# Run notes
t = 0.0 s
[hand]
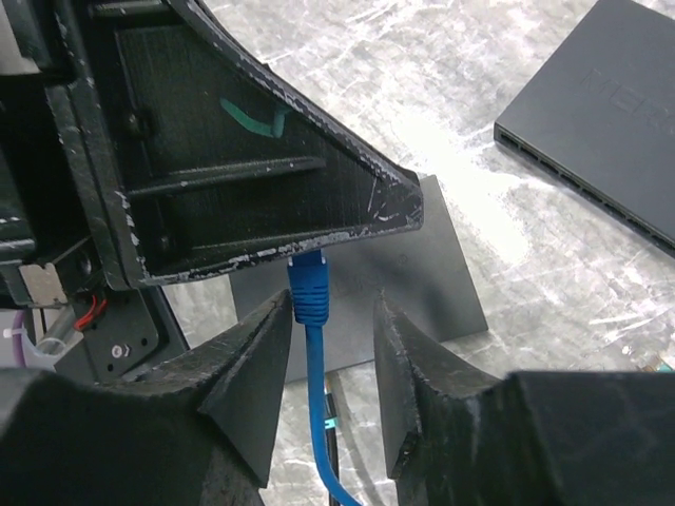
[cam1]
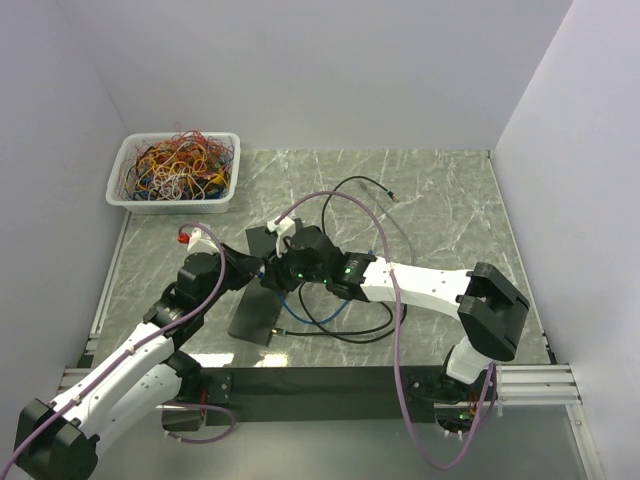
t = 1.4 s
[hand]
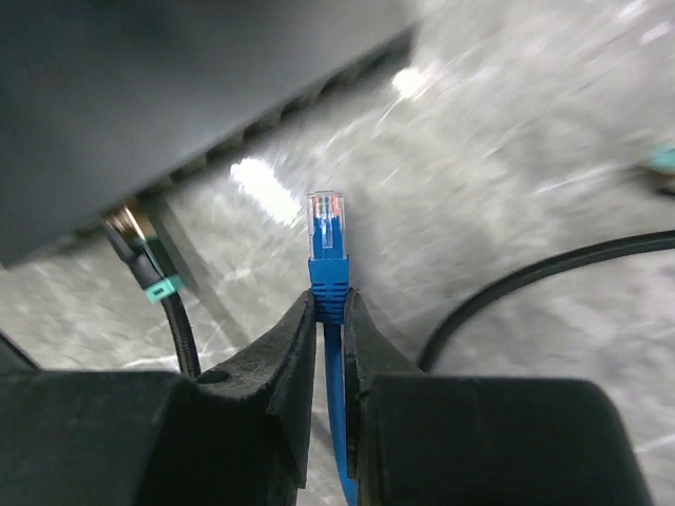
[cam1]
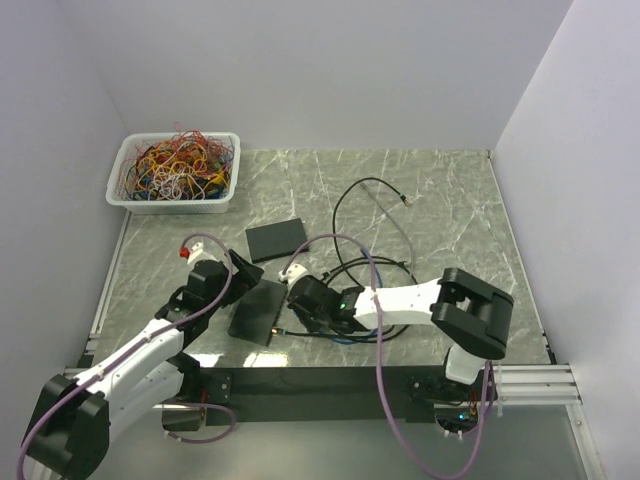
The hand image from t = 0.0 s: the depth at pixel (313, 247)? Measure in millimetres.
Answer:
Roughly 119 mm.
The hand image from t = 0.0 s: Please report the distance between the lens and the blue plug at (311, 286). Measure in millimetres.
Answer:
Roughly 136 mm.
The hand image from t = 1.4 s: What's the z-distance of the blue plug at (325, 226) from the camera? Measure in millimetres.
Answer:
Roughly 130 mm.
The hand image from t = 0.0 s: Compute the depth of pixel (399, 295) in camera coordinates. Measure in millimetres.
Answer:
Roughly 256 mm.
